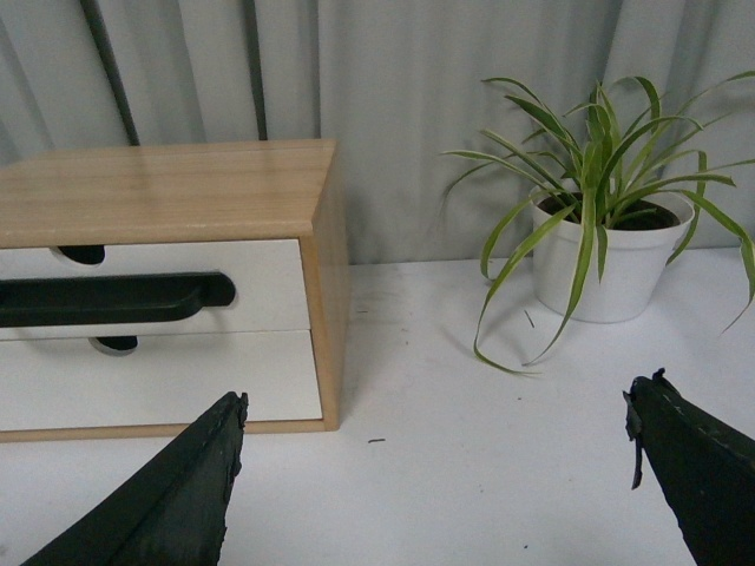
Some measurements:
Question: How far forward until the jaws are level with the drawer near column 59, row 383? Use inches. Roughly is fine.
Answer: 9 inches

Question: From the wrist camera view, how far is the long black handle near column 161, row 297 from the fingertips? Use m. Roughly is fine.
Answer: 0.29 meters

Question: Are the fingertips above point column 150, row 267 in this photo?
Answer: no

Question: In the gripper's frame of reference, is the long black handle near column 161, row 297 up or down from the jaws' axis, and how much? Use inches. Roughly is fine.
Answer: 4 inches down

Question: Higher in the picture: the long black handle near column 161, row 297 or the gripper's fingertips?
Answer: the long black handle near column 161, row 297

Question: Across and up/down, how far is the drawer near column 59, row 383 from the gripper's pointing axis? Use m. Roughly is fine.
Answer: 0.29 meters to the left, 0.21 meters down

